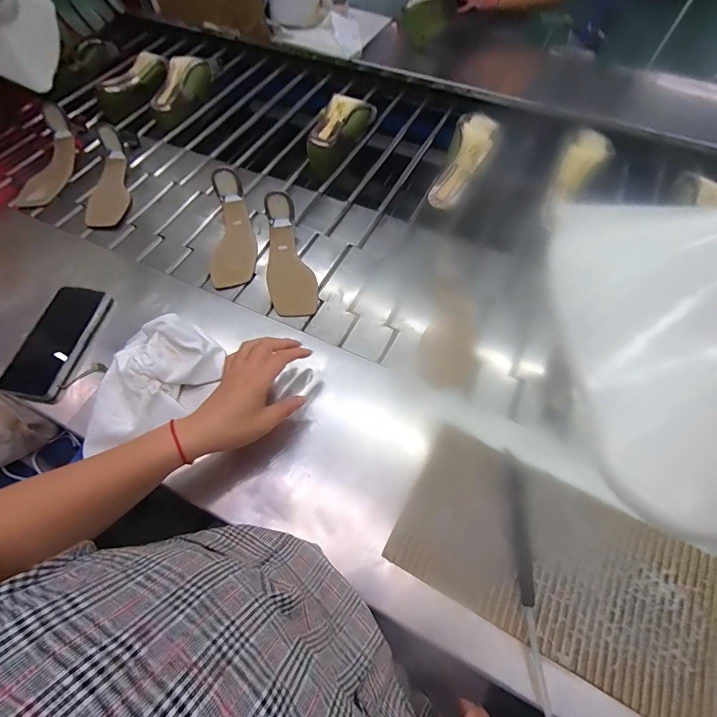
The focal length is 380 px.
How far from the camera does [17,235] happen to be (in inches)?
25.67

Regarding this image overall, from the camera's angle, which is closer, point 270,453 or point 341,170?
point 270,453

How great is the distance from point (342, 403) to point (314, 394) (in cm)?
3.7

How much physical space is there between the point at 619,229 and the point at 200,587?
1.007 ft

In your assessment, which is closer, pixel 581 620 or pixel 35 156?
pixel 581 620

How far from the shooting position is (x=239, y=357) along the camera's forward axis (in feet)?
1.385

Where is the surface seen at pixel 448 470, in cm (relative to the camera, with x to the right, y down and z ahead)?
(9.7, 12.1, 40.7)

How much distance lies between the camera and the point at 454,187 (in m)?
0.672

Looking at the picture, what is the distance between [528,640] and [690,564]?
0.595 ft

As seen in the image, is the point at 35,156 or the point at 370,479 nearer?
the point at 370,479

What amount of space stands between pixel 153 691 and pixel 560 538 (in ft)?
1.214

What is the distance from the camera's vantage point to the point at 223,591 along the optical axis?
23.6 cm

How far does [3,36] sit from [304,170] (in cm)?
52.2

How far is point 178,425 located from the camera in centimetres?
37.6

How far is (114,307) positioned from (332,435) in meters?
0.380

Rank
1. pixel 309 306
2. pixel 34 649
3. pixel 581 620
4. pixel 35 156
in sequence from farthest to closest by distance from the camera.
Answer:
1. pixel 35 156
2. pixel 309 306
3. pixel 581 620
4. pixel 34 649

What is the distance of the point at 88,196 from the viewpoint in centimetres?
73.5

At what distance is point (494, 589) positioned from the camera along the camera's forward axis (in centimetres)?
36.7

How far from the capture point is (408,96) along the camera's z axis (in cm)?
91.7

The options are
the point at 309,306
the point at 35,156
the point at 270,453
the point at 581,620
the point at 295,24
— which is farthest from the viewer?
the point at 295,24

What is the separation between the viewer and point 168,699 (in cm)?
16.6

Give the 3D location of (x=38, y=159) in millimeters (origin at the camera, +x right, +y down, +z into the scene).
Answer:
(-675, -421, 800)

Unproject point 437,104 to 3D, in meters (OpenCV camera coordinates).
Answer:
(0.184, -0.594, 0.886)
